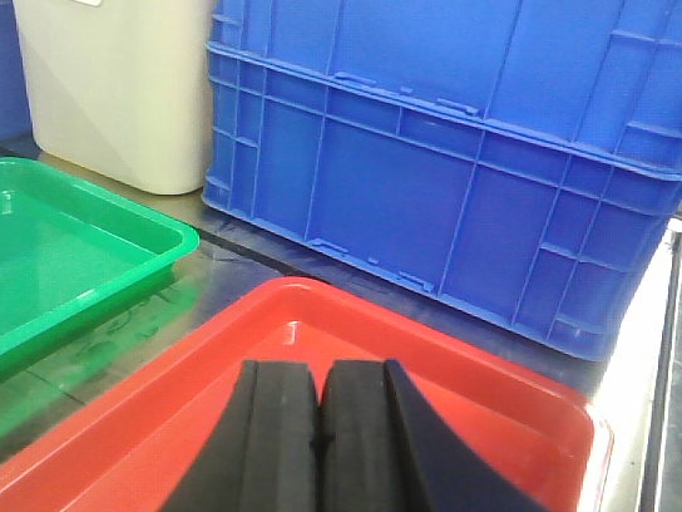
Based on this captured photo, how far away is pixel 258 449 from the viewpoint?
8.8 centimetres

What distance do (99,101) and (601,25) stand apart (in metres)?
0.467

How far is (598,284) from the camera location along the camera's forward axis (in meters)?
0.484

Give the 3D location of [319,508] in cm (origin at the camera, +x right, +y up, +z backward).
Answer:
(-0.3, -3.2, -7.9)

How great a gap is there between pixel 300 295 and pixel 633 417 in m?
0.258

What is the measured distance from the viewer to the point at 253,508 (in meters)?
0.076

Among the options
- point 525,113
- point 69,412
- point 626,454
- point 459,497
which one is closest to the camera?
point 459,497

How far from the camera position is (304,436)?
0.093 m

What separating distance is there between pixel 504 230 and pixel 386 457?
435 mm

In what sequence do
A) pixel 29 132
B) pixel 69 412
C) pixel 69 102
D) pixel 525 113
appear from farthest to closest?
pixel 29 132
pixel 69 102
pixel 525 113
pixel 69 412

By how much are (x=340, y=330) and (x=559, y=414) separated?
165 millimetres

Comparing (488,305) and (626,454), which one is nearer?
(626,454)

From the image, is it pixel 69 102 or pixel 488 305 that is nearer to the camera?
pixel 488 305

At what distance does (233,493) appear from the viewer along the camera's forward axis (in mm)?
78

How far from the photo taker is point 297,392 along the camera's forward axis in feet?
0.343

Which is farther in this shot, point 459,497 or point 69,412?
point 69,412

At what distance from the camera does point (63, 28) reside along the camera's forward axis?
0.605m

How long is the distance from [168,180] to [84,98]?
0.388 ft

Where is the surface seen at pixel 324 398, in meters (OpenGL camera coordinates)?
(-0.003, -0.024, -0.107)

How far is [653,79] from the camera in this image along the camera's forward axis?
421mm

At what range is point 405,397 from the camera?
4.02 inches

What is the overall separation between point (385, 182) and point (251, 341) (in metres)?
0.186

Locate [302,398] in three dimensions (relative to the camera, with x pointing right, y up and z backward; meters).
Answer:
(-0.006, -0.024, -0.103)
